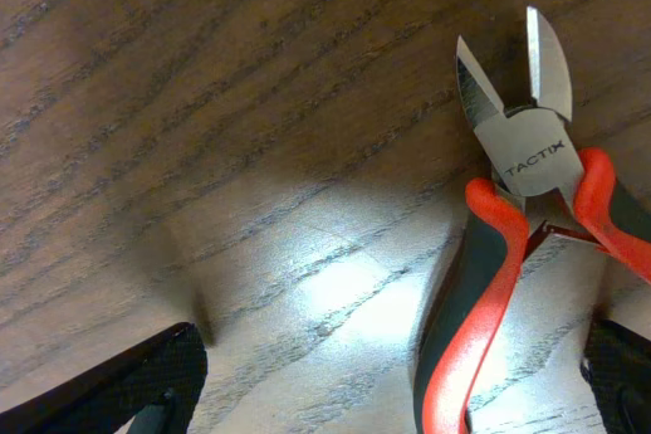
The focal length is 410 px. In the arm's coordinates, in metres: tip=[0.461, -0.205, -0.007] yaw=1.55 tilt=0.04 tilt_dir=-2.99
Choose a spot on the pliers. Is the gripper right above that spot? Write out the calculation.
Pliers: pixel (541, 170)
Going straight down, the gripper lands at: (387, 345)
Error right in the picture ≈ 0.026 m
Error up in the picture ≈ 0.048 m
Picture right, in the arm's axes = (cos(yaw), sin(yaw)) = (cos(1.55), sin(1.55)) = (0.021, 1.000)
Picture up, in the arm's axes = (-sin(yaw), cos(yaw)) = (-1.000, 0.021)
Move = error right · picture right + error up · picture up = 0.026 · (0.021, 1.000) + 0.048 · (-1.000, 0.021) = (-0.047, 0.027) m
Goal = tip + move = (0.461, -0.205) + (-0.047, 0.027) = (0.414, -0.178) m
Distance to move = √((-0.047)² + 0.027²) = 0.054 m
Lined up (within 0.02 m)? 0.054 ≥ 0.02, so no
